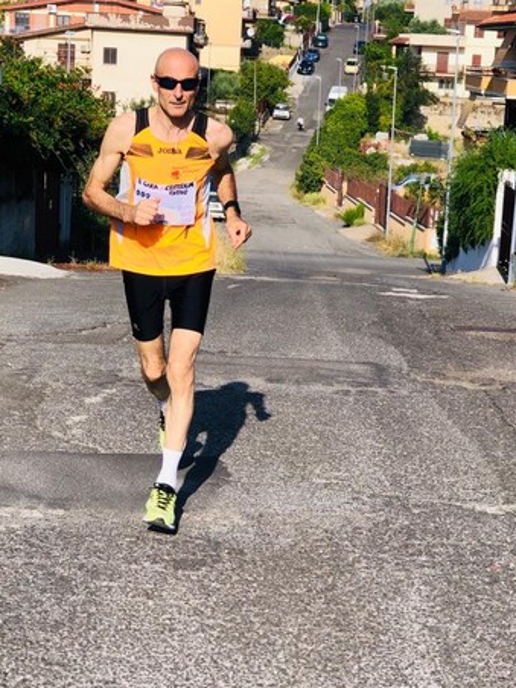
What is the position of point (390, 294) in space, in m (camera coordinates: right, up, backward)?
(1.69, 0.63, -19.25)

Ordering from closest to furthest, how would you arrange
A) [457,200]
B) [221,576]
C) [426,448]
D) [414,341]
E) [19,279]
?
1. [221,576]
2. [426,448]
3. [414,341]
4. [19,279]
5. [457,200]

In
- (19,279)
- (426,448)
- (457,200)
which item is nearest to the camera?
(426,448)

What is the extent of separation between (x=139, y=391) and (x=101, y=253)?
2554 centimetres

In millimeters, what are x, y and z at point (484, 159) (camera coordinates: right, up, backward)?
(6310, 5145, -41987)

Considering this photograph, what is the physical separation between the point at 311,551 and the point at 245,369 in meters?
4.48

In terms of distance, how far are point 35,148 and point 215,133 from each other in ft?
73.0

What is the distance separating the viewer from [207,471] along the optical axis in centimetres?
702

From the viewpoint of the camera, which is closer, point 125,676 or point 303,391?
point 125,676

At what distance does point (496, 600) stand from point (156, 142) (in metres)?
2.40

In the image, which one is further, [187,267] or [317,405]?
[317,405]

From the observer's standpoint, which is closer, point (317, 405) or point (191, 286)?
point (191, 286)

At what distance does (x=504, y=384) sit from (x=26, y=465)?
13.4 ft

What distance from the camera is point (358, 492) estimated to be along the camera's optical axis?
6.72 metres

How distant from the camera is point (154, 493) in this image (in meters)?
5.96

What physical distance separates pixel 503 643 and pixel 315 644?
609 mm

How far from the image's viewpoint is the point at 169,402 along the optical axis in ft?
21.3

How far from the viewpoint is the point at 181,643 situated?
4678mm

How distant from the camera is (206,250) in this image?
6.45 m

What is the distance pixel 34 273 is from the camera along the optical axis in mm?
20561

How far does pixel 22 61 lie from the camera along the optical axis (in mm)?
29009

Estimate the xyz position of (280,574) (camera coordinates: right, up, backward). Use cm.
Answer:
(8, -83, -545)

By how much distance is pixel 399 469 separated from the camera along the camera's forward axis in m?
7.19
